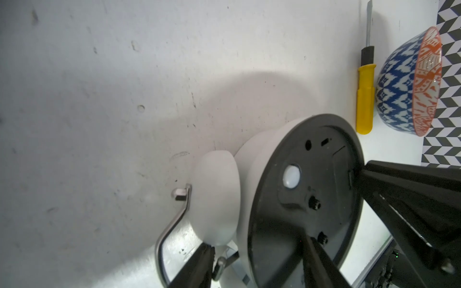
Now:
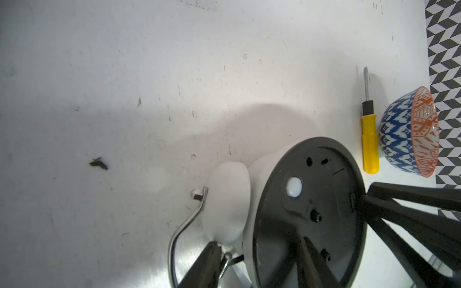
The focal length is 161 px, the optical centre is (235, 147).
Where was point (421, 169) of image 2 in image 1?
[416, 128]
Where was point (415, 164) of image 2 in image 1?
[412, 121]
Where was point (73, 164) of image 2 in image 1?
out of view
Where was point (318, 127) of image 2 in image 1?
[308, 78]
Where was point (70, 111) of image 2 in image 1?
out of view
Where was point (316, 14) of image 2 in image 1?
out of view
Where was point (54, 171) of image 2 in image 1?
out of view
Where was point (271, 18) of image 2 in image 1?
out of view
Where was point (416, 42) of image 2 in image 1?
out of view
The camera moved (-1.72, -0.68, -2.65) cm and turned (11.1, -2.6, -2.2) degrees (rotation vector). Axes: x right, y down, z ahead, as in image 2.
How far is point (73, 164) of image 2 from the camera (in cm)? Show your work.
In image 1: out of view, so can't triangulate
Depth ~ 9.0 cm
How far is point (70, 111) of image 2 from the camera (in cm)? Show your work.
In image 1: out of view, so can't triangulate
Depth ~ 9.0 cm
